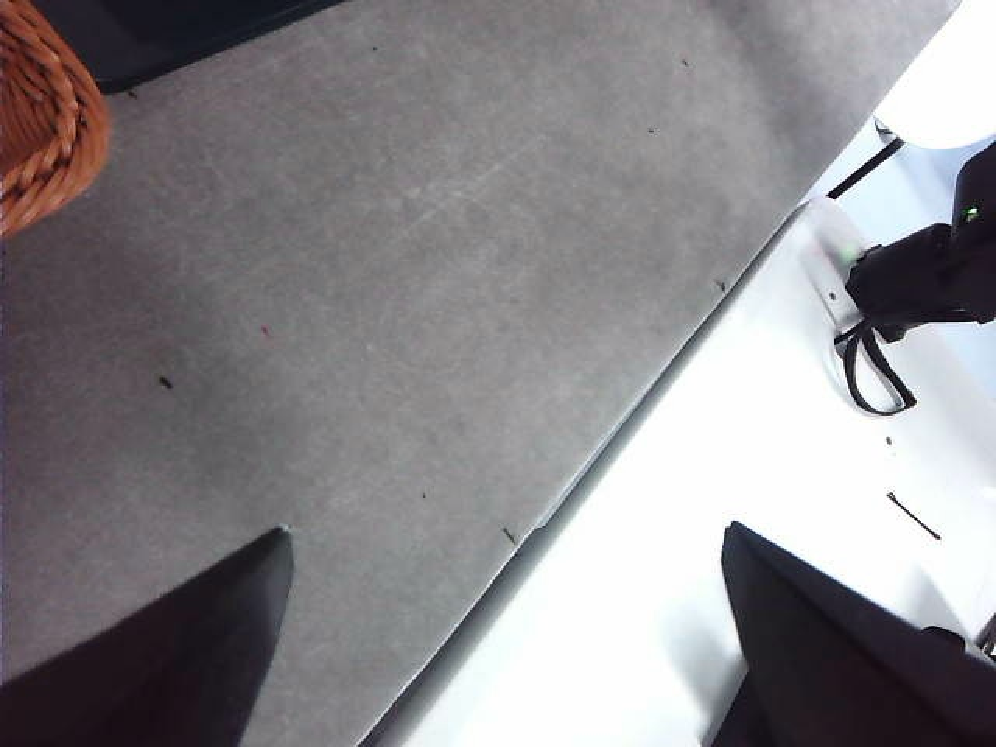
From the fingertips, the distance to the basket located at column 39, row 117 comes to 8.2 inches.
